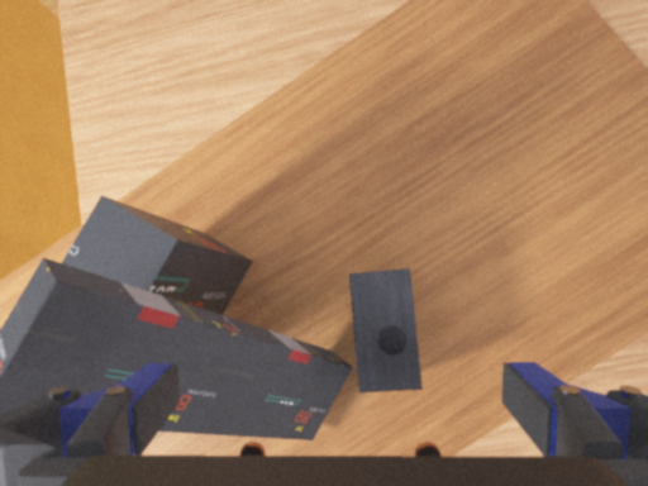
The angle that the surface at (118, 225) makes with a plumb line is 90°.
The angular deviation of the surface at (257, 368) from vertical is 34°.
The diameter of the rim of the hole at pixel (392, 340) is 15 mm.
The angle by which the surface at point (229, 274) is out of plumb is 0°.
